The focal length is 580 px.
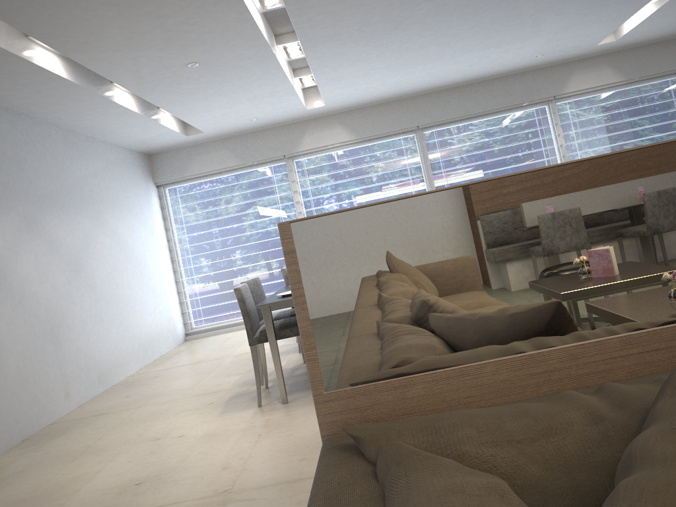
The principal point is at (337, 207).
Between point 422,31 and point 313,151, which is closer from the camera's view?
point 422,31

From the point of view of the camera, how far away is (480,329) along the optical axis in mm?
1057

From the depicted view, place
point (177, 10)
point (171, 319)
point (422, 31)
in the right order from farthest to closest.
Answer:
point (171, 319)
point (422, 31)
point (177, 10)

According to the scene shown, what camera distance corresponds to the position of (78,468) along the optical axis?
10.5 feet

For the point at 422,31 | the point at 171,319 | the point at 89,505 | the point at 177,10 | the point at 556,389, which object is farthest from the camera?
the point at 171,319

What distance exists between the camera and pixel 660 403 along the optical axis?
0.69m

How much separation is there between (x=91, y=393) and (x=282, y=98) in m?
3.40

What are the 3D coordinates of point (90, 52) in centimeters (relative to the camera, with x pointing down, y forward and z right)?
(-104, 393, -167)

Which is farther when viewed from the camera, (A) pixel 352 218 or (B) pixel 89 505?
(B) pixel 89 505

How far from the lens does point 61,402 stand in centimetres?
465

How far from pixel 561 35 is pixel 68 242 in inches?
207

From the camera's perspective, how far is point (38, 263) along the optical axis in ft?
15.5

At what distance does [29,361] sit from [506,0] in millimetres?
4596

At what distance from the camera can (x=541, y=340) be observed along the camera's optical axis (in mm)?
1050

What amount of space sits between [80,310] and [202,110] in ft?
7.47

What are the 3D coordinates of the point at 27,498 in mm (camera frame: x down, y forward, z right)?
(1439, 2884, -1535)

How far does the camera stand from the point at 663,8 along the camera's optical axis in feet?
19.2

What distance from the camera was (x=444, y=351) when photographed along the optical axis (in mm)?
1059

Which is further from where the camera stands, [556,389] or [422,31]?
[422,31]

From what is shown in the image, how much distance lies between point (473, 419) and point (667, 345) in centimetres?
43

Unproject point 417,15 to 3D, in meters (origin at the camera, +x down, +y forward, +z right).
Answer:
(-1.50, 4.55, 0.62)

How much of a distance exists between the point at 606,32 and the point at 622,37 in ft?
1.72

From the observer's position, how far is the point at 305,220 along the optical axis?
1083 millimetres
